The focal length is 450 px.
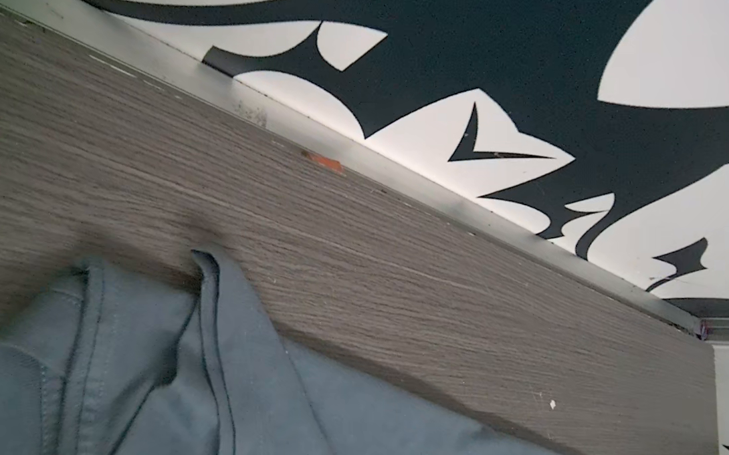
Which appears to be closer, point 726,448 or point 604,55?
point 604,55

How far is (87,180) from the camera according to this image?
7.22 inches

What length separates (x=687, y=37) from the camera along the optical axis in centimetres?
24.0

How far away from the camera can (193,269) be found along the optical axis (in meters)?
0.210

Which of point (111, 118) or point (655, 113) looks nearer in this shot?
point (111, 118)

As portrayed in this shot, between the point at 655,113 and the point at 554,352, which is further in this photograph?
the point at 554,352

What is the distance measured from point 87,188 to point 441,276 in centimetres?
23.9

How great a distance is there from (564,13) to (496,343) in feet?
0.740

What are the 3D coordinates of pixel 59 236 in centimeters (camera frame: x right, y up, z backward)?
(-13.0, -0.3, -17.2)

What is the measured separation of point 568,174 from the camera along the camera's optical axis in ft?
1.185

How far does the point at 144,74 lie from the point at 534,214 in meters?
0.342

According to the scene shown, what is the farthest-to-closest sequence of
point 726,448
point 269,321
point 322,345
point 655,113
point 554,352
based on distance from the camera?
1. point 726,448
2. point 554,352
3. point 655,113
4. point 322,345
5. point 269,321

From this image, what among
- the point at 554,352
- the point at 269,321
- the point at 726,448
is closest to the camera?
the point at 269,321

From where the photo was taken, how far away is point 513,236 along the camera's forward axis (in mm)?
431

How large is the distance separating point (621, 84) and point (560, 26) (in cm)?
5.9

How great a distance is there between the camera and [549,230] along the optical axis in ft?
1.518

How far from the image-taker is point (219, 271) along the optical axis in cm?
21.3

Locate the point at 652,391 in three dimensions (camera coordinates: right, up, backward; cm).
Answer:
(30.5, -17.0, -54.1)

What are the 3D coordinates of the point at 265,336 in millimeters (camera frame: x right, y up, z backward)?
(-52, -53, -227)

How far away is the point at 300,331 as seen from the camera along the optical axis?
0.249 meters

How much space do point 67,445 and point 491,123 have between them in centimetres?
28.6

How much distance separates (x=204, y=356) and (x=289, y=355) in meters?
0.050

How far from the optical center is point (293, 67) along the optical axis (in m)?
0.262
